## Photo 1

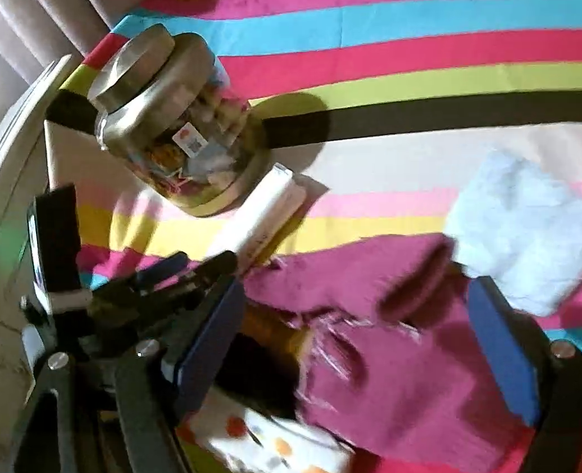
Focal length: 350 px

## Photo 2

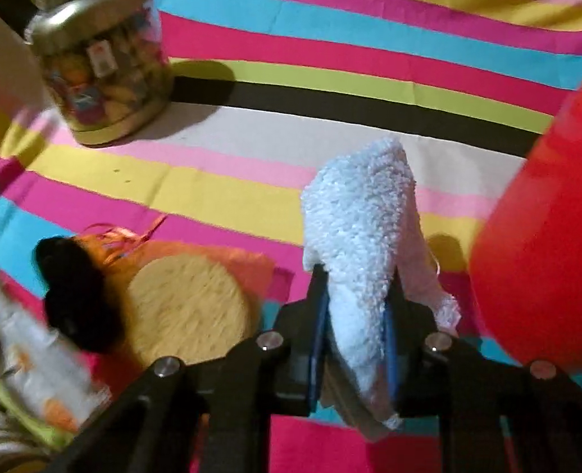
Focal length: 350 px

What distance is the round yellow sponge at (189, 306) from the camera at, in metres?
0.195

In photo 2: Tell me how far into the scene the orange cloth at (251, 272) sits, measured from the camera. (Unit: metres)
0.223

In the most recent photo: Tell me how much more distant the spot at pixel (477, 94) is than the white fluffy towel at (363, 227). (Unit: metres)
0.199

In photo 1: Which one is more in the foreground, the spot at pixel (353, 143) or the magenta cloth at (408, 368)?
magenta cloth at (408, 368)

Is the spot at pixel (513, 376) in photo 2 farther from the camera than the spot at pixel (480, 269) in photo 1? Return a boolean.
false

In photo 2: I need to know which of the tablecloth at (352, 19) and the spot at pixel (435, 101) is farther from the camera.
tablecloth at (352, 19)

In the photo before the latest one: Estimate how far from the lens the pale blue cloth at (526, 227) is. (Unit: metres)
0.176

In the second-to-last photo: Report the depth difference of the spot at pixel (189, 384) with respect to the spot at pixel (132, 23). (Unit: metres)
-0.317

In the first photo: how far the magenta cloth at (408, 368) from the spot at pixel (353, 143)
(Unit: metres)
0.206

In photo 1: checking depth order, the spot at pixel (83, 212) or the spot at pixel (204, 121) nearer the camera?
spot at pixel (204, 121)

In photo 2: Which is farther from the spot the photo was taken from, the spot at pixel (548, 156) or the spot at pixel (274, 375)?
spot at pixel (548, 156)

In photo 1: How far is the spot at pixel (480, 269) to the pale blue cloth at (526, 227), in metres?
0.040

